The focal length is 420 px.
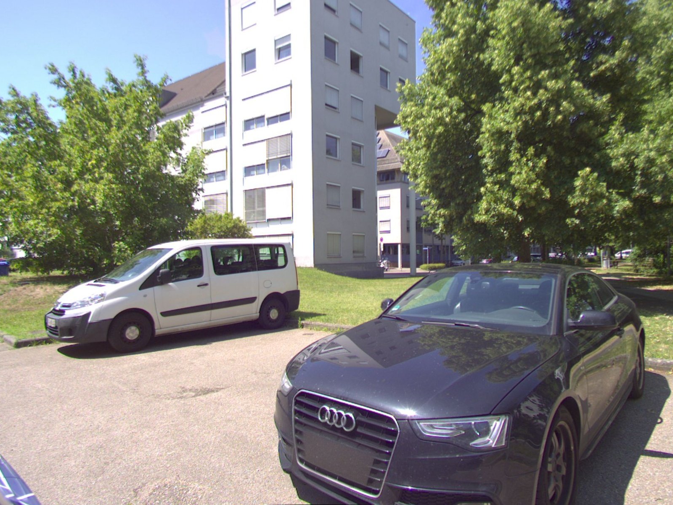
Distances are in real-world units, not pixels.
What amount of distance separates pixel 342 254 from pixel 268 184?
6.53 m

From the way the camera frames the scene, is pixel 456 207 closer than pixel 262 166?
Yes

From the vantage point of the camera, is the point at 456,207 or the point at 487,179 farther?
the point at 456,207

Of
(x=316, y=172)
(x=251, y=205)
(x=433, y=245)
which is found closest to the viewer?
(x=316, y=172)

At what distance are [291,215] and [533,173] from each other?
699 inches

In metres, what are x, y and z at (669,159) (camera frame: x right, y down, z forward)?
(6.93, -1.88, 8.96)

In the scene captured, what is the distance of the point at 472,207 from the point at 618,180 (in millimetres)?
3589

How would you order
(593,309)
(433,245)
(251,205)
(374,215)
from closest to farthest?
(593,309), (251,205), (374,215), (433,245)

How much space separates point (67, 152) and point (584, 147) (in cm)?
1631

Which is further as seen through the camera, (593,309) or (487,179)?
(487,179)

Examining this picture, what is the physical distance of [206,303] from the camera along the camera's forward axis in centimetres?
778

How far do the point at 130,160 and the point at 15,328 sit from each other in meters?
7.56

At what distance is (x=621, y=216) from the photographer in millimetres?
9770

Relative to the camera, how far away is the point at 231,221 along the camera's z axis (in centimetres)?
2369

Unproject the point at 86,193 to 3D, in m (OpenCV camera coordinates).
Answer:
(-8.47, -1.93, 13.94)

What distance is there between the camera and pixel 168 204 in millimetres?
15005

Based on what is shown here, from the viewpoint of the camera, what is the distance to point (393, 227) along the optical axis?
52727 millimetres

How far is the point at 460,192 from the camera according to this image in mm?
12295

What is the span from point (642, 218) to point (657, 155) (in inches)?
54.8

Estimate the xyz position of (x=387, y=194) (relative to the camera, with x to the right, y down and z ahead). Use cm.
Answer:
(641, -716, 5315)

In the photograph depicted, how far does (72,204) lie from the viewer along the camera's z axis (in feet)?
44.3

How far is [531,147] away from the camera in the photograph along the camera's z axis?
10571 mm

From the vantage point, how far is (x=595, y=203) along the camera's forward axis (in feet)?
31.5
